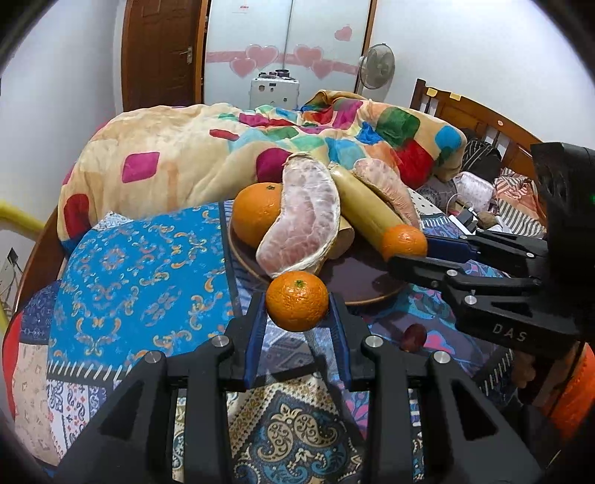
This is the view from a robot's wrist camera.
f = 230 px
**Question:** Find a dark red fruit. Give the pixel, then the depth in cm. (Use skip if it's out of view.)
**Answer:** x=413, y=337, 14.2 cm

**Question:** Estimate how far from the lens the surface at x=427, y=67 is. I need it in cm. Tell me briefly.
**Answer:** Somewhere near 112.1 cm.

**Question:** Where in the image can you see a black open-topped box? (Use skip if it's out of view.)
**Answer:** skip

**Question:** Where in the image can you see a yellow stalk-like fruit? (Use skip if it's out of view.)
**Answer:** x=366, y=212

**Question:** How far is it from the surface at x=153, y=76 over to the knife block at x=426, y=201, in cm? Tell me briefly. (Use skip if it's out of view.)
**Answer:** skip

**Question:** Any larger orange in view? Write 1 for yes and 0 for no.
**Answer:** 1

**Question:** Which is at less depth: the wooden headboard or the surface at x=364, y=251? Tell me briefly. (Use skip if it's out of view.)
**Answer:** The surface at x=364, y=251, it seems.

